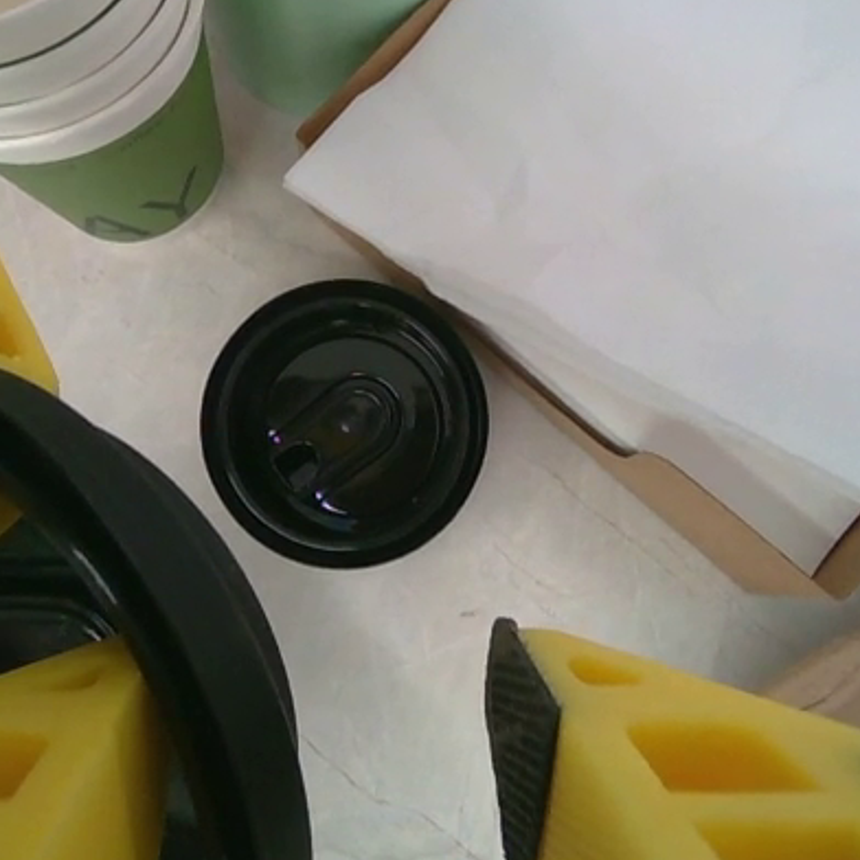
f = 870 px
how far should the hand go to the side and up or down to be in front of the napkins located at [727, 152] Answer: right 12.8 cm / up 0.8 cm
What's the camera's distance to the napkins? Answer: approximately 27.6 cm
